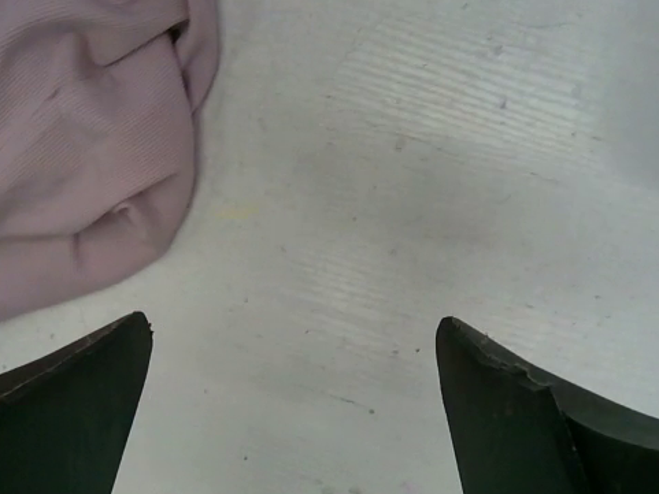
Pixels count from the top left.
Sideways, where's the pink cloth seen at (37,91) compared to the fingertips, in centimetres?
left 11.4
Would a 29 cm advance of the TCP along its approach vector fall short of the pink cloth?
no
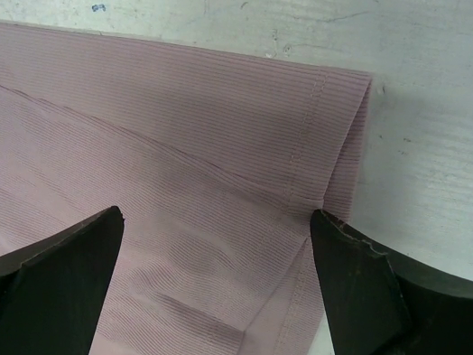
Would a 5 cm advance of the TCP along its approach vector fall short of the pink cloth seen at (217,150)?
no
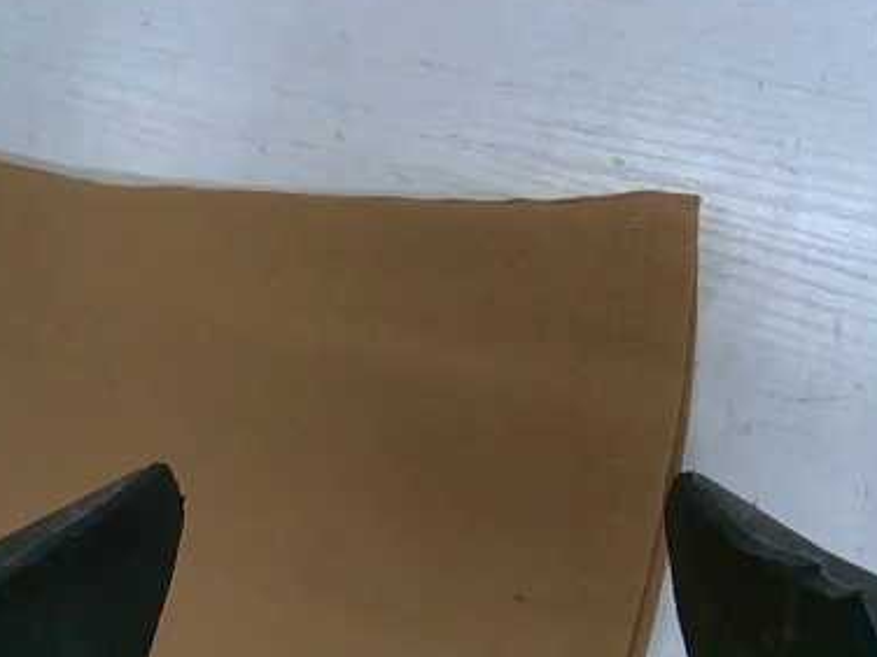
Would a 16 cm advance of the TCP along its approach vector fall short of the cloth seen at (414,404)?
no
